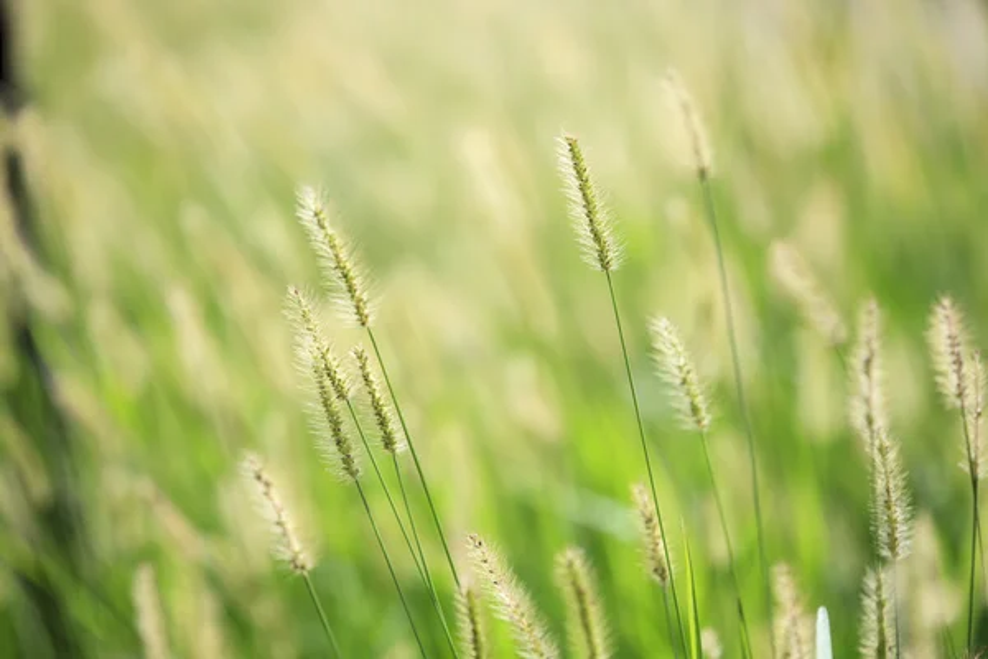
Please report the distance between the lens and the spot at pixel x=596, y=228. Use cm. 57.9
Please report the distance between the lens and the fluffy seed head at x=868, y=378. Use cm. 62.3
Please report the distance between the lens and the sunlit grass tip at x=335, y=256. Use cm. 58.0
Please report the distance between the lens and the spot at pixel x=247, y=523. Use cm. 88.6
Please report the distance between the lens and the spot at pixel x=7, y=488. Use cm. 93.0
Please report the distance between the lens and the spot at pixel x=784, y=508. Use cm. 90.8
